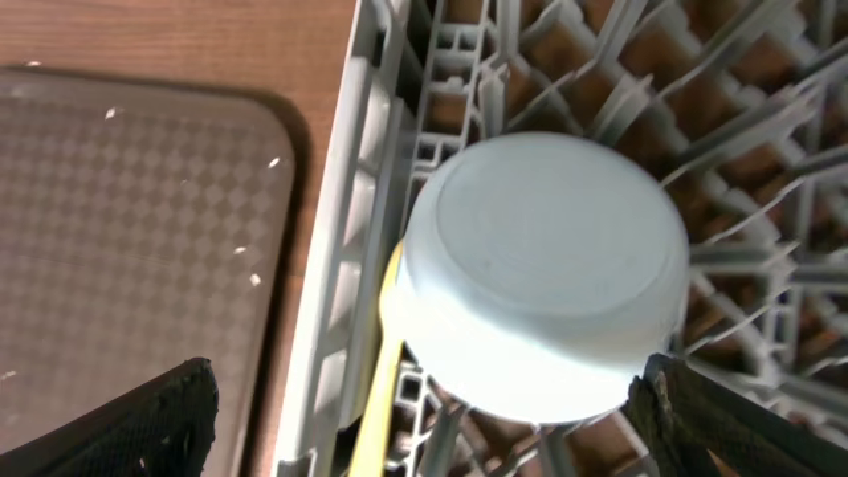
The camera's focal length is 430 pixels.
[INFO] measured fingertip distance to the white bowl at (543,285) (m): 0.059
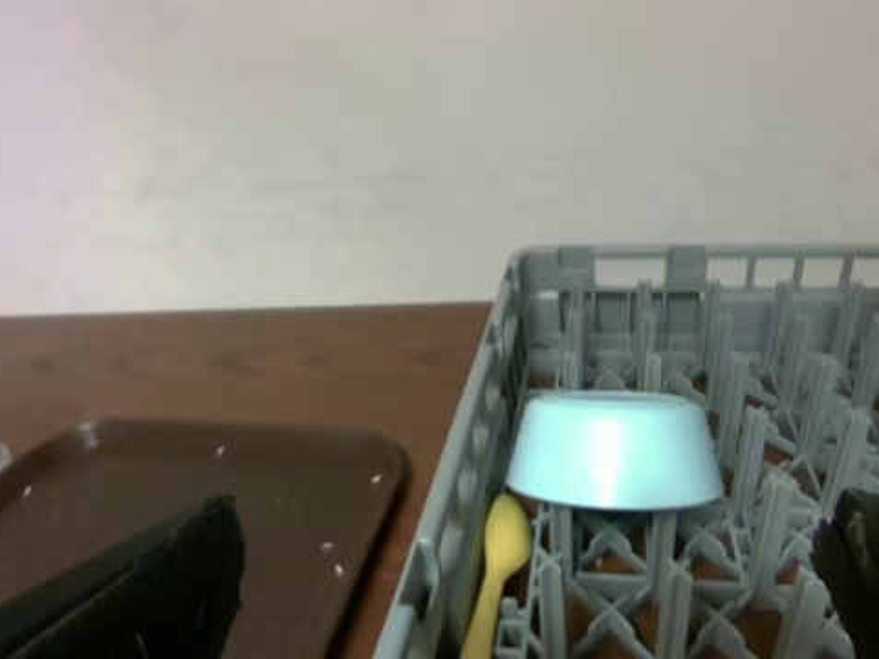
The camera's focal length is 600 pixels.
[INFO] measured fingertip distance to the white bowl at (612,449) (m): 0.194
